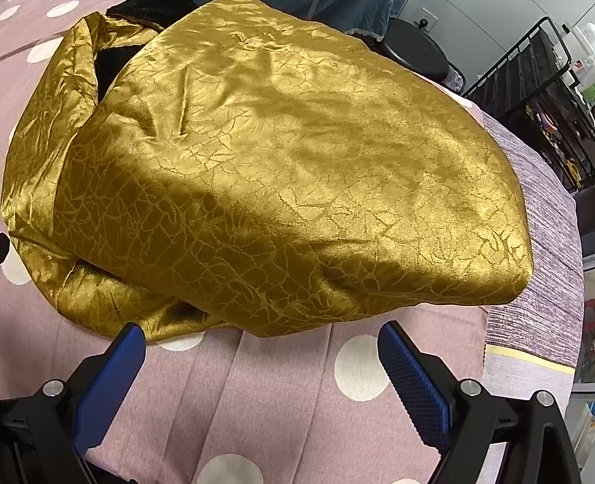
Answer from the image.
The surface at (342, 411) and the surface at (77, 356): distance? No need to be exact. ~292 mm
Find how much deeper the surface at (177, 445) is than the surface at (113, 379) in this image. No need to be exact. ~165 mm
what depth is the surface at (342, 411) at
No need to be exact. ~293 mm
What depth does the camera see the surface at (77, 356) at? No need to be exact. ~247 mm
I need the actual distance from the surface at (113, 379) to the surface at (294, 177), not the on-screen one. No need to be exact. ~142 mm
